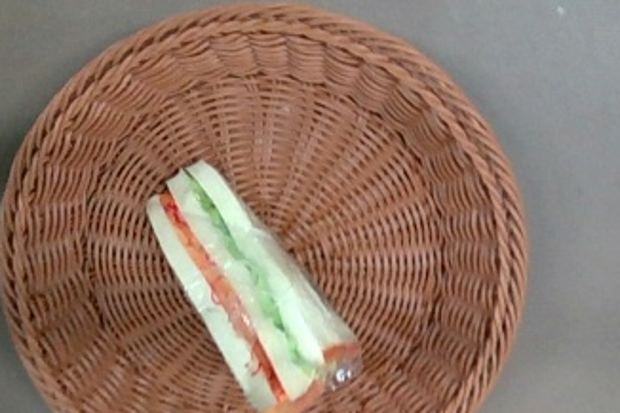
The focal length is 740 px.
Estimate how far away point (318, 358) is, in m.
0.348
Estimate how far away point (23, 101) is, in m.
0.437
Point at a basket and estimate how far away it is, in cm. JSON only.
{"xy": [356, 149], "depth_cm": 42.6}
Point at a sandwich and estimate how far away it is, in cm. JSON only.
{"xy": [288, 349], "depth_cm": 35.3}
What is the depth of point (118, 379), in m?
0.462
